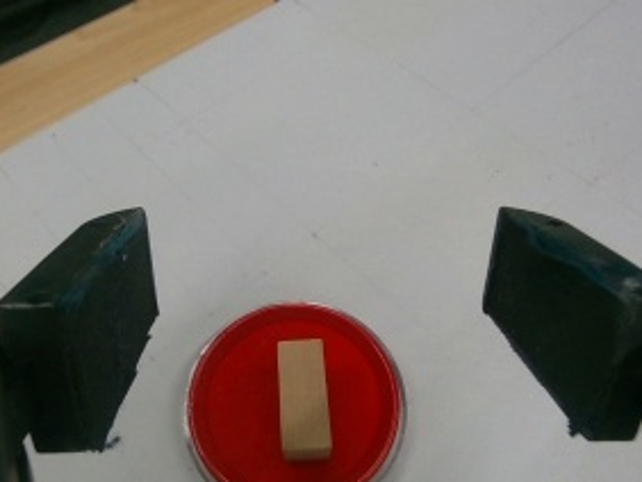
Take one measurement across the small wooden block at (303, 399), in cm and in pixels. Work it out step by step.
Actual span: about 1.5 cm
Edges: (278, 401), (326, 398)
Span in pixels = sqrt((326 - 278)^2 + (401 - 398)^2) = 48 px
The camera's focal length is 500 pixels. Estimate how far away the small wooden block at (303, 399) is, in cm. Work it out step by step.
Depth = focal length * actual span / span in pixels = 500 * 1.5 / 48 = 15.6 cm
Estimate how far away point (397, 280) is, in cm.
21.6
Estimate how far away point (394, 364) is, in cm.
18.4
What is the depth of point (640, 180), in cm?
24.2
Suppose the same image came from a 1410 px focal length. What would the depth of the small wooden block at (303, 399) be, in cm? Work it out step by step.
Depth = focal length * actual span / span in pixels = 1410 * 1.5 / 48 = 44.1 cm
